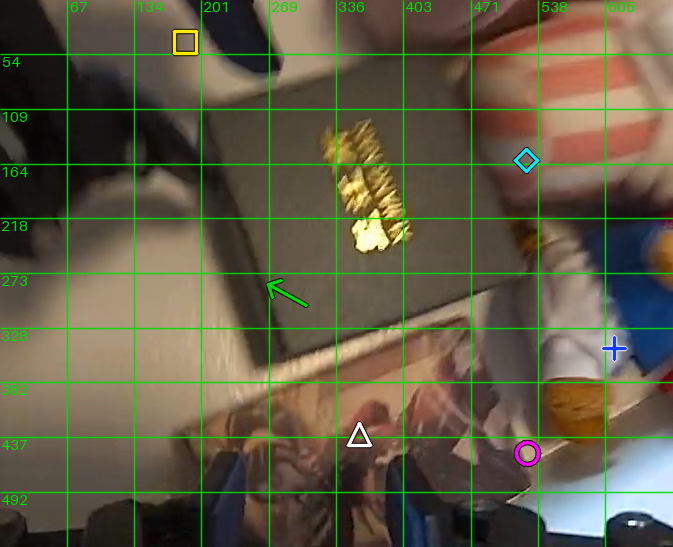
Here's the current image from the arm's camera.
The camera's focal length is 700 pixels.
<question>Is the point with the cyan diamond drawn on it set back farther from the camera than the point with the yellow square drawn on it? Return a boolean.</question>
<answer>false</answer>
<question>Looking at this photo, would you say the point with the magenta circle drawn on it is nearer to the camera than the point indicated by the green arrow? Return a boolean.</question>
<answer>false</answer>
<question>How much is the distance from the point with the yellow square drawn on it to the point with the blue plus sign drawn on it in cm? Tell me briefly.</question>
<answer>That's roughly 15.9 cm.</answer>
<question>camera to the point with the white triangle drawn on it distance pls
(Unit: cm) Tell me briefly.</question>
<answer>Looks like 18.5 cm.</answer>
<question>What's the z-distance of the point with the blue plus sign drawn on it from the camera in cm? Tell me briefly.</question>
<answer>I'd estimate 18.2 cm.</answer>
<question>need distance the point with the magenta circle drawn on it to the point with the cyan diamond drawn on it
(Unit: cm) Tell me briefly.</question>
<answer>Estimated: 9.2 cm.</answer>
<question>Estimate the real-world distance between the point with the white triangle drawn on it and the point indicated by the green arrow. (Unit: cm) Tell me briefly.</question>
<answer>About 4.7 cm, straight-line.</answer>
